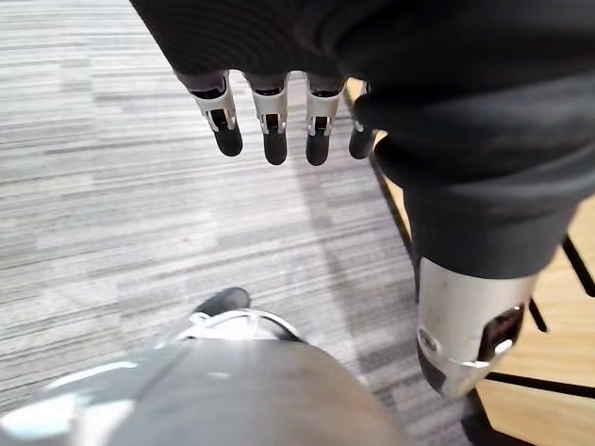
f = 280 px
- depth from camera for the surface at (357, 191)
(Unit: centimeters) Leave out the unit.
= 73.5
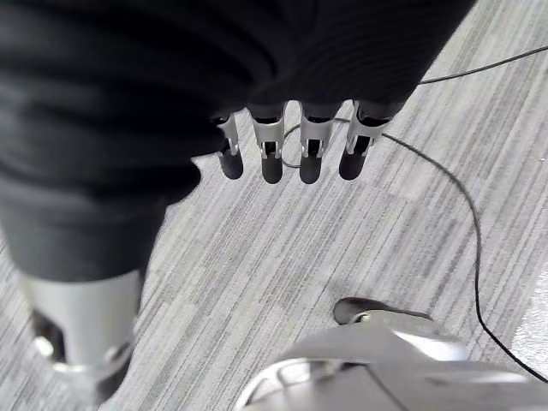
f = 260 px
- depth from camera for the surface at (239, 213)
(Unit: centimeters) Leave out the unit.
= 68.8
